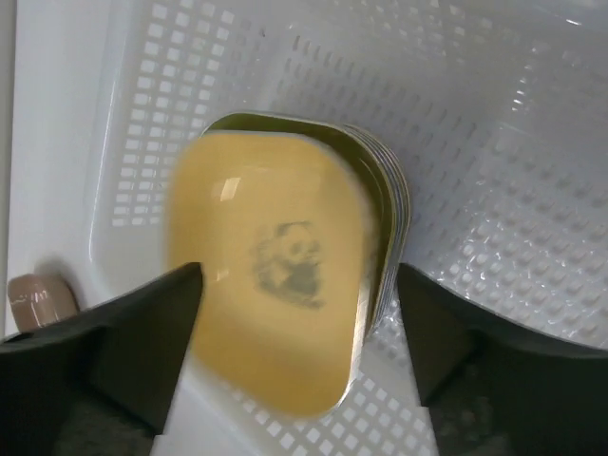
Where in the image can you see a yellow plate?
(275, 266)

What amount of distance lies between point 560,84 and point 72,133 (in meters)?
0.483

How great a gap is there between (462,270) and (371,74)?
0.452ft

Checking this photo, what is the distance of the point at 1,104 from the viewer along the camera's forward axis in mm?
491

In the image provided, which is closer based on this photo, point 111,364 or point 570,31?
point 111,364

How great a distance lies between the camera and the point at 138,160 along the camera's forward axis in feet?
0.825

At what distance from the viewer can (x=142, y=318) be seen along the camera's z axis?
9.8cm

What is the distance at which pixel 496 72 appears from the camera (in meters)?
0.204

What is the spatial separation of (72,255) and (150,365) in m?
0.479

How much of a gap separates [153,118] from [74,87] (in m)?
0.256

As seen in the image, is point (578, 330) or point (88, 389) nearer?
point (88, 389)

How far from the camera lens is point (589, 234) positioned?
197 mm

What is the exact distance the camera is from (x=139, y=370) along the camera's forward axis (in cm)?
9.6

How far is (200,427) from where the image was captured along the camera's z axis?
420 millimetres

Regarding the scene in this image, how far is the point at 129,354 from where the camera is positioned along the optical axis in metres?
0.091

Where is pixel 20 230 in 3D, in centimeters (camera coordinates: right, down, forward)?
(-44.8, 0.8, 56.5)

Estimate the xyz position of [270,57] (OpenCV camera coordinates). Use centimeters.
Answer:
(-3.1, -12.2, 26.9)

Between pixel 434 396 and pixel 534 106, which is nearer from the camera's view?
pixel 434 396
